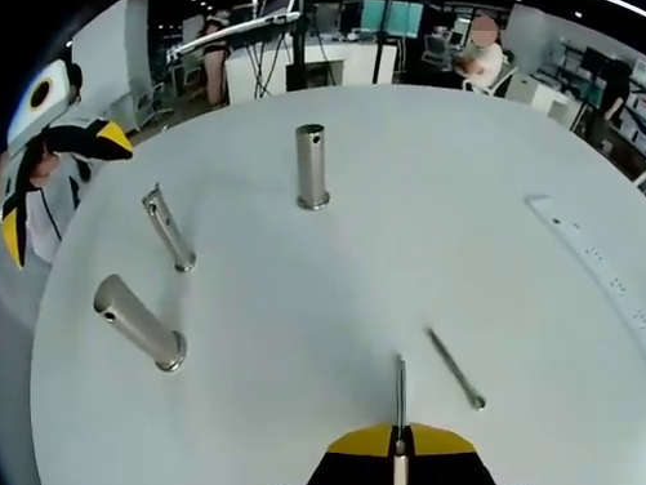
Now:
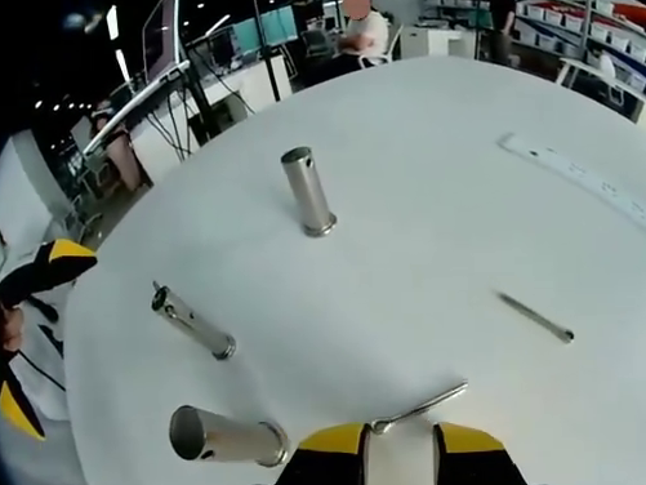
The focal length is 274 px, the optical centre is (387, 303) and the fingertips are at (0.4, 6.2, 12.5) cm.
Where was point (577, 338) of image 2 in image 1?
[486, 409]
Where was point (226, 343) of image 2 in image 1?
[187, 259]
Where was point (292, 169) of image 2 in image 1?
[302, 140]
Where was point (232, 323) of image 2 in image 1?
[204, 246]
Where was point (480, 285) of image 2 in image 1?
[416, 314]
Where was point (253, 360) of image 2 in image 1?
[200, 282]
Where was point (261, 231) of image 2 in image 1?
[266, 184]
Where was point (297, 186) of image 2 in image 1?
[302, 157]
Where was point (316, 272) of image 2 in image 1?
[285, 236]
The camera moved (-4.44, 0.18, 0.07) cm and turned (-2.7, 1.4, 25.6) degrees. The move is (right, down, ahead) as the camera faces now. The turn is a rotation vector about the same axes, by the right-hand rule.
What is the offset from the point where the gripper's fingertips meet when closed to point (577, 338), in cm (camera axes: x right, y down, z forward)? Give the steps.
In image 1: (486, 409)
Lens distortion: too large to triangulate
Depth ~ 13.7 cm
Right of the camera ~ 11.5 cm
Down from the camera ~ 2.1 cm
From the fingertips = (right, down, depth) - fingertips = (11.5, 2.1, 13.7) - (0.4, 6.2, 12.5) = (11.1, -4.1, 1.2) cm
Between the fingers? no
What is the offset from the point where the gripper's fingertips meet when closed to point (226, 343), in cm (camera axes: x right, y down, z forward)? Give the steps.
In image 1: (187, 259)
Lens distortion: too large to triangulate
Depth ~ 14.4 cm
Right of the camera ~ -9.8 cm
Down from the camera ~ 2.4 cm
From the fingertips = (right, down, depth) - fingertips = (-9.8, 2.4, 14.4) - (0.4, 6.2, 12.5) = (-10.2, -3.8, 1.9) cm
Between the fingers? no
